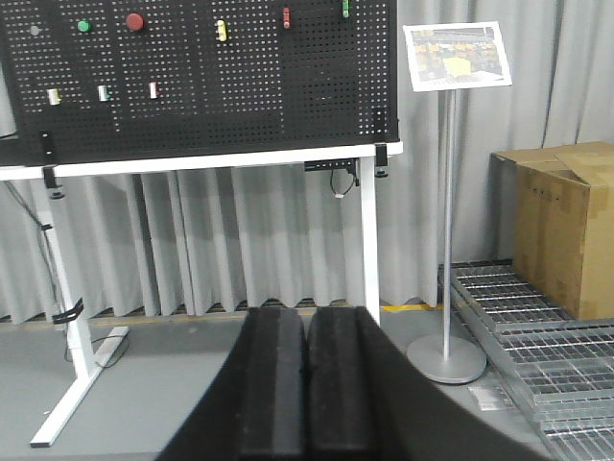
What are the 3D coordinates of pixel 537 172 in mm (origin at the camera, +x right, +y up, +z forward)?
(816, 148, 1681)

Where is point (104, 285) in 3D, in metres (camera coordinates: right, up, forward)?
(-0.902, -0.319, 2.143)

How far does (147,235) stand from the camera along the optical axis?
2046 millimetres

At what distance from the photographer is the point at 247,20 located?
1.16 meters

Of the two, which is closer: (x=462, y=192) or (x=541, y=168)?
(x=541, y=168)

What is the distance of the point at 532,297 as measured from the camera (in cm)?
171.6

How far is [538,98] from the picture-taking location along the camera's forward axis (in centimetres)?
197.9

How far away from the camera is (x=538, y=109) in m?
2.00

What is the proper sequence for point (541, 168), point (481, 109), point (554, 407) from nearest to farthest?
point (554, 407)
point (541, 168)
point (481, 109)

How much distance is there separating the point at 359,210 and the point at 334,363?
74.59 inches

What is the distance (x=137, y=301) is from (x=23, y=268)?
1.678 feet

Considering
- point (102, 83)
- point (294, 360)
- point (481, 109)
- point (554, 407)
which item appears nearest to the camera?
point (294, 360)

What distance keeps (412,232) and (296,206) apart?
501 mm

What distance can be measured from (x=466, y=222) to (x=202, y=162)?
4.490 ft

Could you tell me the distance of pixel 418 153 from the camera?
191.8 centimetres

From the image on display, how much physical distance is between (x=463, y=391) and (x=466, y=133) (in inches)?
41.02

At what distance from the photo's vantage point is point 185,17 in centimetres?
115.1

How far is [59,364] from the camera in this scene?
185.6 centimetres

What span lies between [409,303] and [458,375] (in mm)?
537

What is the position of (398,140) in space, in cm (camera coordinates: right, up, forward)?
(24.2, 19.2, 123.4)

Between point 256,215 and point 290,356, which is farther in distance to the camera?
point 256,215

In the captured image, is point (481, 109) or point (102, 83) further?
point (481, 109)

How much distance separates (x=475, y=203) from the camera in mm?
2120
